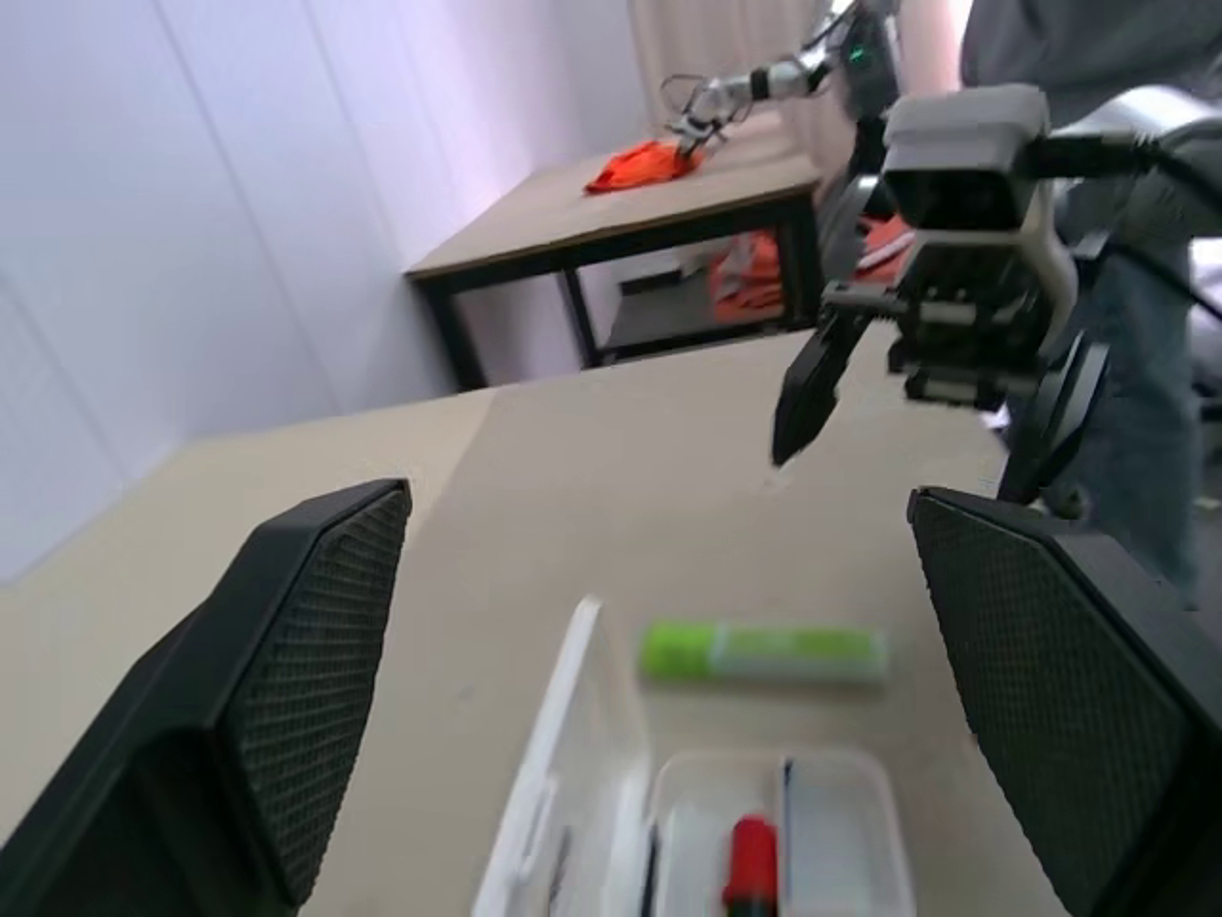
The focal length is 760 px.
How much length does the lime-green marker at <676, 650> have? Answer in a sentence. The estimated length of the lime-green marker at <676, 650> is 11.5 cm.
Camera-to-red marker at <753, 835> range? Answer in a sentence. Looking through the camera, the red marker at <753, 835> is about 26.2 cm away.
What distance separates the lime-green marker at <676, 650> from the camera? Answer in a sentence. The distance from the camera to the lime-green marker at <676, 650> is 36.7 cm.
